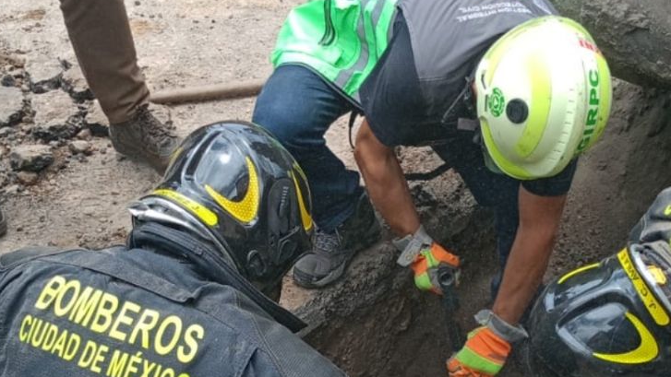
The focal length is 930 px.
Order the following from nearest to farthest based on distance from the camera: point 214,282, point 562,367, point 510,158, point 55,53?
point 214,282 < point 562,367 < point 510,158 < point 55,53

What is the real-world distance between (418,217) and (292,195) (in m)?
1.35

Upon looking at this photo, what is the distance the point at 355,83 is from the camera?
3.28 m

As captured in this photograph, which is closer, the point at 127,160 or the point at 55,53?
the point at 127,160

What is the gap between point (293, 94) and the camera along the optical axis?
3.35m

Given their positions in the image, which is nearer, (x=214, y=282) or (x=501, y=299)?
(x=214, y=282)

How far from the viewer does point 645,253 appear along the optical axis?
227 cm

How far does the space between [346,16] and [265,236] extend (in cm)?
140

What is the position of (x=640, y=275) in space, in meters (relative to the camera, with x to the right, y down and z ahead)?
(0.72, 0.21, 2.21)

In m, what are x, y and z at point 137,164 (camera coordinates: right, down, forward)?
(-0.87, -0.11, 4.09)

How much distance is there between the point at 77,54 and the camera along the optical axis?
3779 mm

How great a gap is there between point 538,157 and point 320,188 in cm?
99

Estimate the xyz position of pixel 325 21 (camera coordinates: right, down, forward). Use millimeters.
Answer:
(-37, -612, 3430)

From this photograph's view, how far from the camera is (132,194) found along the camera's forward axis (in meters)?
3.91

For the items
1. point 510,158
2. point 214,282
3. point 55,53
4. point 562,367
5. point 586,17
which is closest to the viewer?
point 214,282

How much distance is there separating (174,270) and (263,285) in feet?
1.09

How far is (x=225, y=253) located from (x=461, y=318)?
2098mm

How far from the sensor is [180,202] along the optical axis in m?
2.02

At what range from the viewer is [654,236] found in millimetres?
2308

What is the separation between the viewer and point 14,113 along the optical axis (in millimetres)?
4322

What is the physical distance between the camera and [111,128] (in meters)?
4.02

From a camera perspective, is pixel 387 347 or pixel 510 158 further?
pixel 387 347

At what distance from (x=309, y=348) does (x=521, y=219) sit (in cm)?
123
